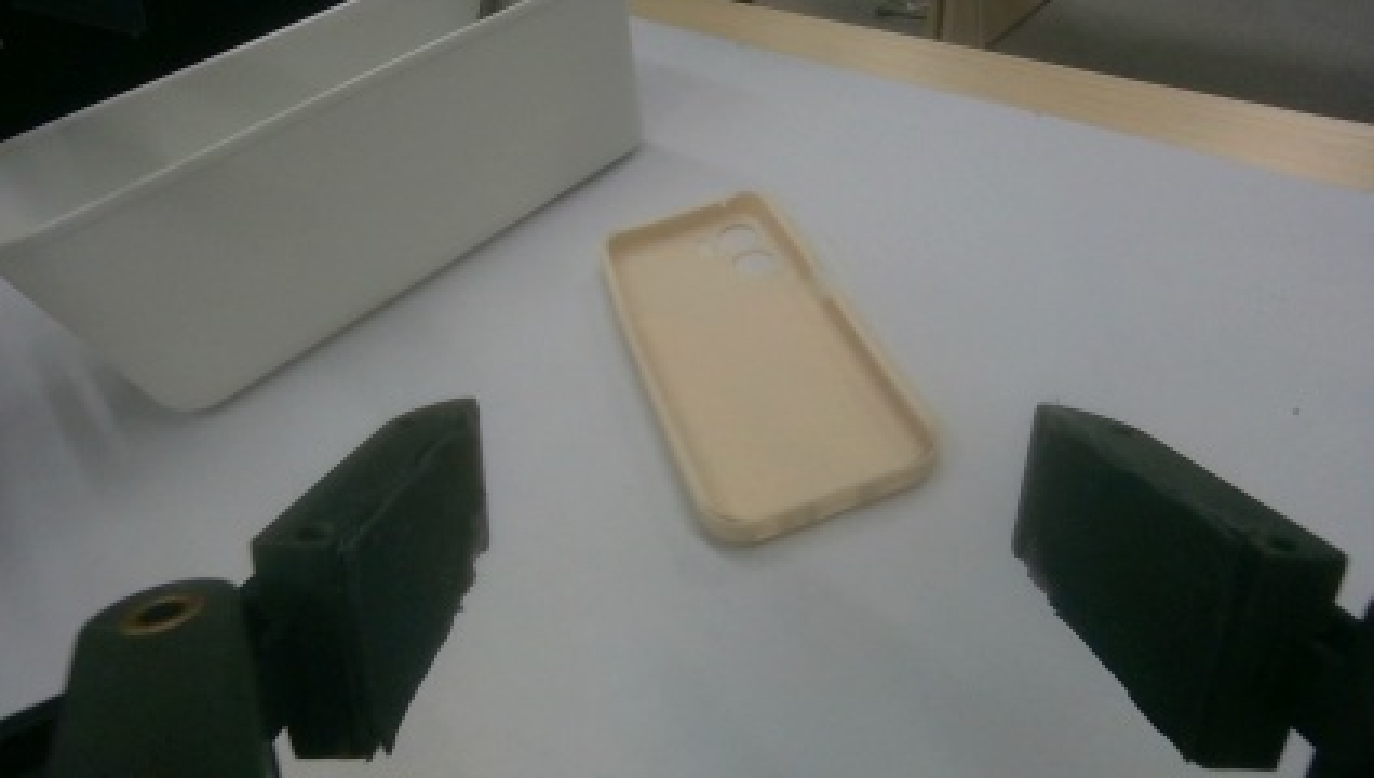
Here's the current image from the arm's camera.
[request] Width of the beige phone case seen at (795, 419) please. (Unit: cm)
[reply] 8.1 cm.
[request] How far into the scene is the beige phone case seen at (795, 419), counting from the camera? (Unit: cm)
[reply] 24.6 cm.
